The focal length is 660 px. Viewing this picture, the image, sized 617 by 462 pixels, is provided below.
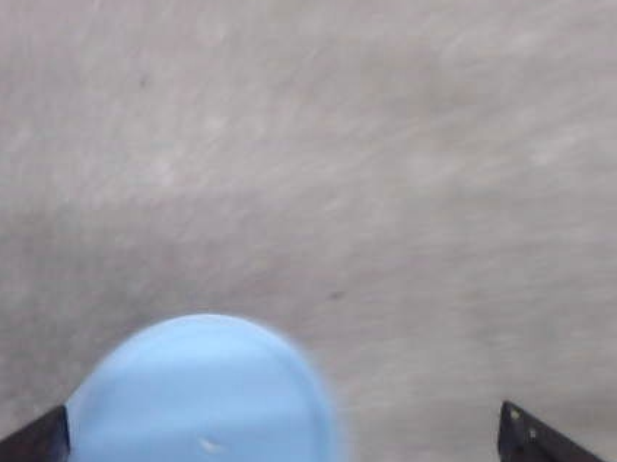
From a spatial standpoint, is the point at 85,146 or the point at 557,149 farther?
the point at 557,149

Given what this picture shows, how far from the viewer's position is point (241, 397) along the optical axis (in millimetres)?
135

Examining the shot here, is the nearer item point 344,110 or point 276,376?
point 276,376

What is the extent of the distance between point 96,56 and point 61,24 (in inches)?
0.81

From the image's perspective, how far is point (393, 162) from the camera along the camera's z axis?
0.30 m

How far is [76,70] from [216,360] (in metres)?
0.19

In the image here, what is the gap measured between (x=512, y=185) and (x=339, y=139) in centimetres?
8.4

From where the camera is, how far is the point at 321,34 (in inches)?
12.38

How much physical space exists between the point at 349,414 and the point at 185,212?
0.10 meters

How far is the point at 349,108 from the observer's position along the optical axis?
30.4 centimetres

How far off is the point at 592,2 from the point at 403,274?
0.641 ft

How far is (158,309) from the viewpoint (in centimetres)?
25.1

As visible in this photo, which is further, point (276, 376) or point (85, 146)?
point (85, 146)

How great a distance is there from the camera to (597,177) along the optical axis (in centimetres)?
32.5

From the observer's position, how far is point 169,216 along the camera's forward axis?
10.44 inches

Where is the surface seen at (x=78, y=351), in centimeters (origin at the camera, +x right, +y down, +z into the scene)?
(-8.4, 4.4, 23.8)

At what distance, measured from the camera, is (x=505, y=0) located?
1.148 ft

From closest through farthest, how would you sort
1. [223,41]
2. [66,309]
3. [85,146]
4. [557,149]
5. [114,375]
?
[114,375], [66,309], [85,146], [223,41], [557,149]

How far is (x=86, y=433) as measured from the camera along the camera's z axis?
123mm

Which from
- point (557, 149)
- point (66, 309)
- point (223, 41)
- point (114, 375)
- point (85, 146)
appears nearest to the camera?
point (114, 375)

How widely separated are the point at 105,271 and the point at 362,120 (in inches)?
5.21

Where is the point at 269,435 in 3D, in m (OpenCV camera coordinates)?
(-0.008, 0.042, 0.134)

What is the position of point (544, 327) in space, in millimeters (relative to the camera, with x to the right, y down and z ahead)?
(102, 42, 290)
